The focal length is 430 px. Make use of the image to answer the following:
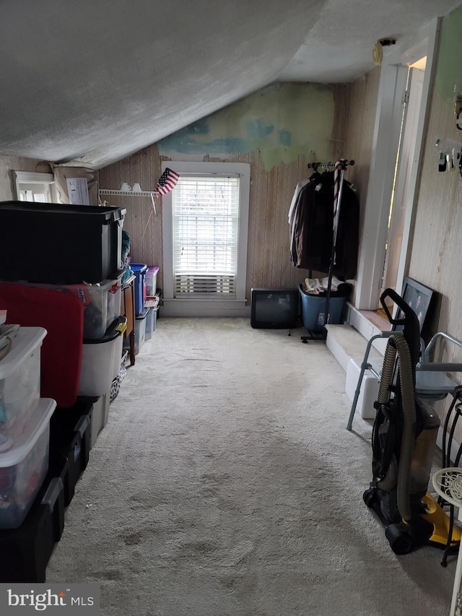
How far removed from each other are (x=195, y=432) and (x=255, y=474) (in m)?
0.52

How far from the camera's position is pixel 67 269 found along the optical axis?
89.4 inches

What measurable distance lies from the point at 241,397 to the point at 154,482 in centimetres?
104

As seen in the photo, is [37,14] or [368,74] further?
[368,74]

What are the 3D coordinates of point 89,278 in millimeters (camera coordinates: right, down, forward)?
(-755, -157, 2289)

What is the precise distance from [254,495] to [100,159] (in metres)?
2.98

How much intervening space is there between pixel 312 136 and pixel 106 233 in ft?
9.79

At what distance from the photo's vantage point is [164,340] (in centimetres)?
415

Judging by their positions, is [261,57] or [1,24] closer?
[1,24]

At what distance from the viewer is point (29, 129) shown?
80.2 inches

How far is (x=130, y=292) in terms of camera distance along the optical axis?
130 inches

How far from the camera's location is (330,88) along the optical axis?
4391 millimetres

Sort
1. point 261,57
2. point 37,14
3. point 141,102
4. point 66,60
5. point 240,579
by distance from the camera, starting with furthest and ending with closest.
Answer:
point 261,57, point 141,102, point 240,579, point 66,60, point 37,14

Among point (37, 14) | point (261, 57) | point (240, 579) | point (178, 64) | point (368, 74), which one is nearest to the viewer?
point (37, 14)

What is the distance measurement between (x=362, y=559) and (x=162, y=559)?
80 centimetres

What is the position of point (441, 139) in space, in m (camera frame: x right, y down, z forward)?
(1.26, -1.01, 2.58)

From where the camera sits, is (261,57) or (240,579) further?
(261,57)

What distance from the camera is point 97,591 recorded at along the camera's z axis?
5.08ft

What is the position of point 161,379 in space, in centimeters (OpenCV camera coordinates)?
(-53, 55, 330)

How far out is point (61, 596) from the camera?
4.98 ft

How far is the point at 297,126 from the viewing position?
14.6ft

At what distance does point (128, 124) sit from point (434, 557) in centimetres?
282

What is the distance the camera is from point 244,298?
4.93 meters
